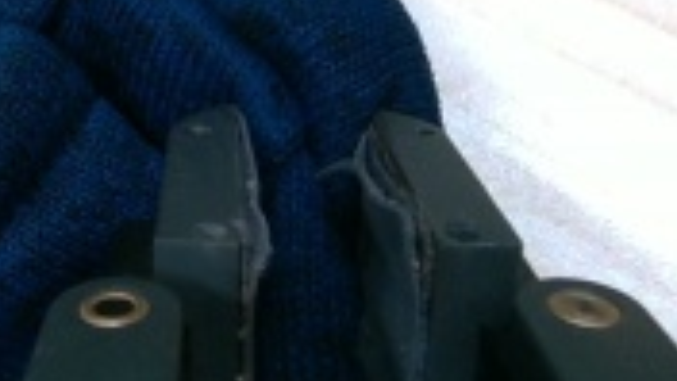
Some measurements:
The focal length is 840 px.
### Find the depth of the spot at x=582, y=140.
The spot at x=582, y=140 sits 142 mm from the camera.

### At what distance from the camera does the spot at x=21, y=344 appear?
The spot at x=21, y=344 is at a depth of 95 mm.

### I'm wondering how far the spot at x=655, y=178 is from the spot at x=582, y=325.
The direct distance between the spot at x=582, y=325 and the spot at x=655, y=178 works out to 76 mm.

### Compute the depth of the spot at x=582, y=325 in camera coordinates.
The spot at x=582, y=325 has a depth from the camera of 71 mm.

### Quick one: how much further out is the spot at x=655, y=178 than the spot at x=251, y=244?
From the camera, the spot at x=655, y=178 is more distant than the spot at x=251, y=244 by 64 mm.

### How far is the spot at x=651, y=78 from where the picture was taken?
Seen from the camera, the spot at x=651, y=78 lies at a depth of 145 mm.

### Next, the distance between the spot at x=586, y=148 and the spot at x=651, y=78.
distance from the spot at x=586, y=148 to the spot at x=651, y=78 is roughly 17 mm

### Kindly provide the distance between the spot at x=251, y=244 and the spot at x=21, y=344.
The Euclidean distance from the spot at x=251, y=244 to the spot at x=21, y=344 measures 37 mm.

